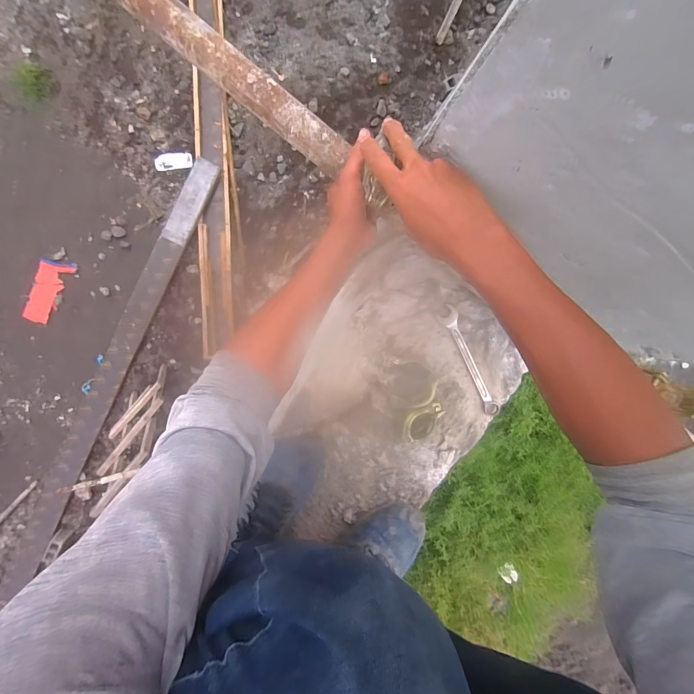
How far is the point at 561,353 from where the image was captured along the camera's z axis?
0.872ft

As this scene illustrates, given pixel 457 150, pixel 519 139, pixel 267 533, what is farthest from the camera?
pixel 267 533

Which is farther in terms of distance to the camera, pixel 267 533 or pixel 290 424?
pixel 290 424

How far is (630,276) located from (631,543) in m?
0.241

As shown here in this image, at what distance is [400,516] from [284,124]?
23.32 inches

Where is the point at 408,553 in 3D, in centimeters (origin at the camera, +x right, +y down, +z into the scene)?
(9.8, 33.2, 53.8)

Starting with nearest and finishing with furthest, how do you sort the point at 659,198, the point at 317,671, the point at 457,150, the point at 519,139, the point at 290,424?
the point at 317,671 → the point at 659,198 → the point at 519,139 → the point at 457,150 → the point at 290,424

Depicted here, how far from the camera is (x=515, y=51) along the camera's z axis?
0.214m

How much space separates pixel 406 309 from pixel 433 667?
0.453 metres

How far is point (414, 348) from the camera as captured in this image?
0.542 meters

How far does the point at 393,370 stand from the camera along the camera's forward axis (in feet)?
1.783

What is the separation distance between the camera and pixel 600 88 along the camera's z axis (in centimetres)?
19.5

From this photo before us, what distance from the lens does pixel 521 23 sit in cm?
19.9

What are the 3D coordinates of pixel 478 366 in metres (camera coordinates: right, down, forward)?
(0.219, 0.033, 0.558)

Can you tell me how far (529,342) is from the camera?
0.931 ft

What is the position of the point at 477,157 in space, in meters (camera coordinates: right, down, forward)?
(0.124, -0.180, 0.318)

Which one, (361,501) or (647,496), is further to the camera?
(361,501)

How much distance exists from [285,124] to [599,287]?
42.5 cm

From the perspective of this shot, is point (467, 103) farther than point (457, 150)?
No

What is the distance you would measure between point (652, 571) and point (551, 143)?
0.990 ft

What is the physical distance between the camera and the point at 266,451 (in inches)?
12.37

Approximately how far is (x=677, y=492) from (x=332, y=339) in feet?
1.366

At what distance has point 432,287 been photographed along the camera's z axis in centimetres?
53.4
